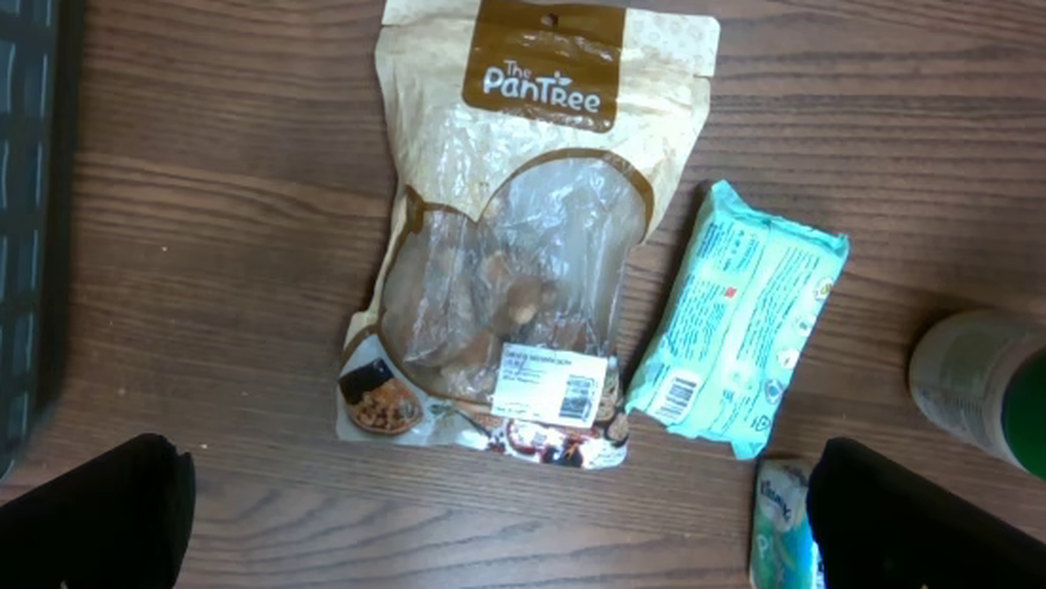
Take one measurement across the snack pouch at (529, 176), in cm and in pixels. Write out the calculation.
Actual span ≈ 21.5 cm
Edges: (495, 450), (551, 5)
Span in the image = √((551 − 495)² + (450 − 5)²) = 449 px
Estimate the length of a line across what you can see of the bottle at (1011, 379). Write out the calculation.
Actual span ≈ 6.3 cm
Edges: (990, 451), (1029, 321)
Span in the image = √((1029 − 990)² + (451 − 321)²) = 136 px
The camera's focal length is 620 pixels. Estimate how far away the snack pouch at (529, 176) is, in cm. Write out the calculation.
Distance = focal length × actual span ÷ span in the image = 620 × 21.5 ÷ 449 = 29.7 cm
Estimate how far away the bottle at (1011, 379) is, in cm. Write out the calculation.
Distance = focal length × actual span ÷ span in the image = 620 × 6.3 ÷ 136 = 28.7 cm
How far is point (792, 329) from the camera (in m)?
0.299
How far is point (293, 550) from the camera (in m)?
0.330
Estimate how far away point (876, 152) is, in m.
0.316
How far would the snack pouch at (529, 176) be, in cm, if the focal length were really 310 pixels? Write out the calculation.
Distance = focal length × actual span ÷ span in the image = 310 × 21.5 ÷ 449 = 14.8 cm
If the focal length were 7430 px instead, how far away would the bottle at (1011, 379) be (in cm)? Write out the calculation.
Distance = focal length × actual span ÷ span in the image = 7430 × 6.3 ÷ 136 = 344.2 cm
